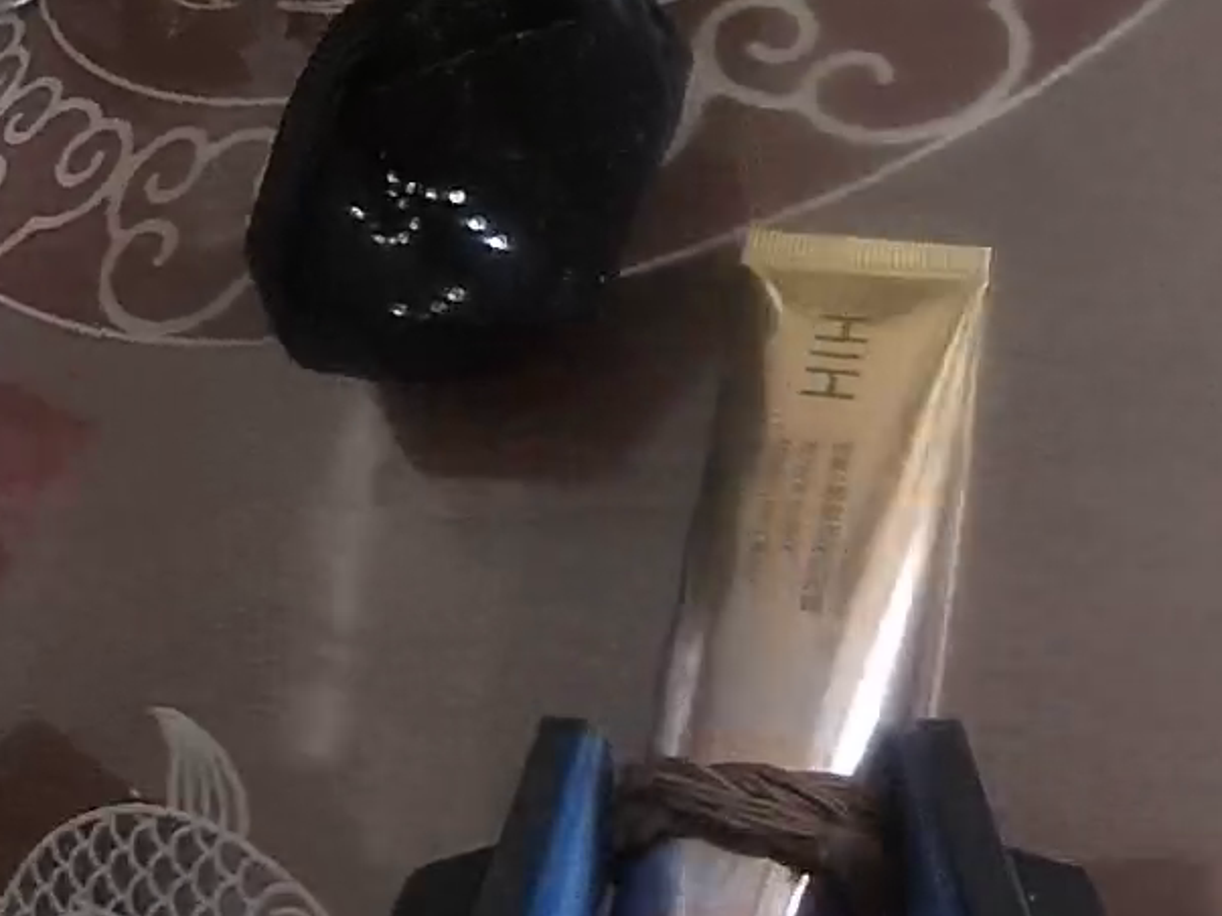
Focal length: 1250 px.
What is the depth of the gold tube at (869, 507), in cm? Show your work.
Physical size ≈ 2.9 cm
Endpoints: (706, 485), (959, 520)
Size in pixels = √((959 − 706)² + (520 − 485)²) = 255 px
Distance = focal length × physical size ÷ size in pixels = 1250 × 2.9 ÷ 255 = 14.2 cm
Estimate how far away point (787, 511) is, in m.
0.139
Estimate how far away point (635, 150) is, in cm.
15.6
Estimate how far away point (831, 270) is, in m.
0.155
